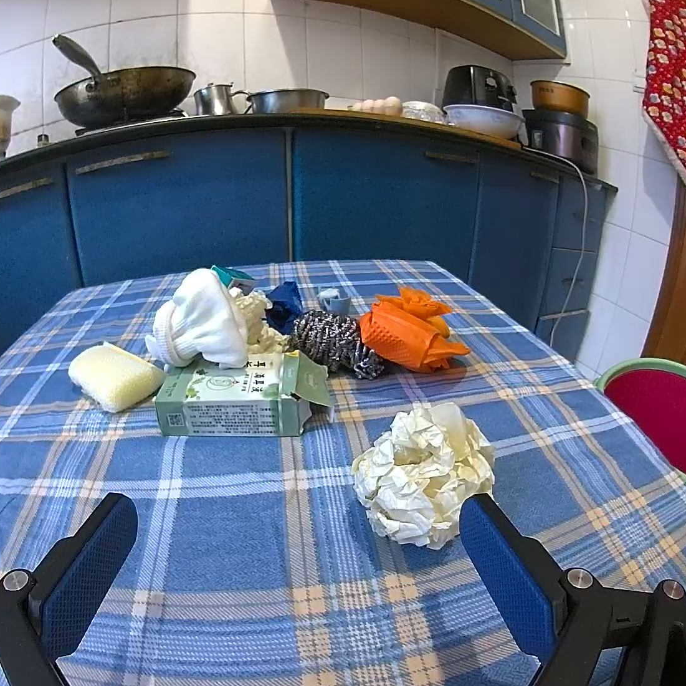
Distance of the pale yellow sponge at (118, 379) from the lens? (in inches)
Roughly 9.6 in from the viewpoint.
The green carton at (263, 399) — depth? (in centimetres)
Roughly 21.2 cm from the viewpoint.
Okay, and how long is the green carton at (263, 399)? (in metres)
Approximately 0.104 m.
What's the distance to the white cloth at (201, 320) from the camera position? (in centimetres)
Approximately 22.4 cm.
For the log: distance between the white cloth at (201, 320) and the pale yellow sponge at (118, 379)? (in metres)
I get 0.077 m.
